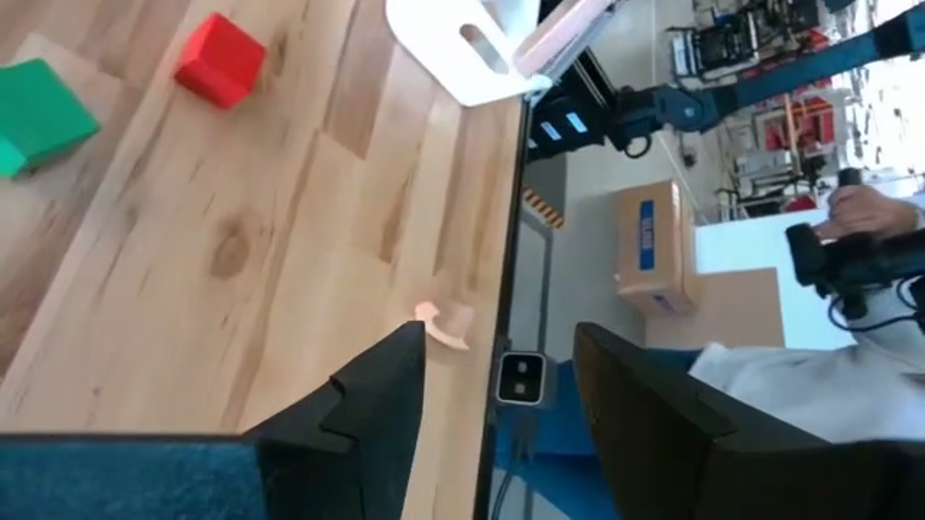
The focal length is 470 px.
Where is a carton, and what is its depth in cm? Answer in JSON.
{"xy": [656, 260], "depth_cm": 314.5}
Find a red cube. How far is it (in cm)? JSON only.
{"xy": [223, 55], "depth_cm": 23.5}
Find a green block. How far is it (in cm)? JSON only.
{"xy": [46, 122], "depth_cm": 17.7}
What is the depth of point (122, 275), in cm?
21.6
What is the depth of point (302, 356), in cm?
28.4
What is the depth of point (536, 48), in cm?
37.8
